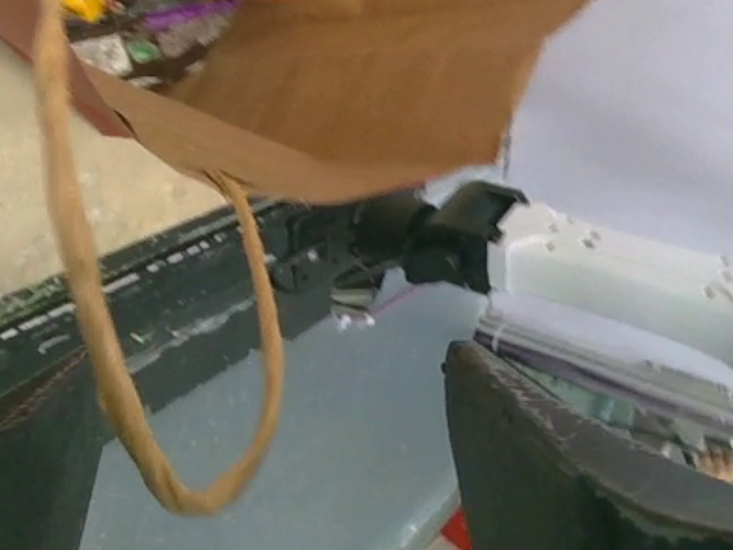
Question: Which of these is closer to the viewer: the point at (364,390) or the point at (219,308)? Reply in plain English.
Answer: Looks like the point at (219,308).

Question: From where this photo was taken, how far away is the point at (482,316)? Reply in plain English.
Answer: 0.966m, roughly.

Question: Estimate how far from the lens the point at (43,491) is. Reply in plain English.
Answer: That's 0.104m.

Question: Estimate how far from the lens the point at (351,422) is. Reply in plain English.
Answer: Around 0.765m.

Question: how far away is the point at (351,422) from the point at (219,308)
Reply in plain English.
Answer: 0.270m

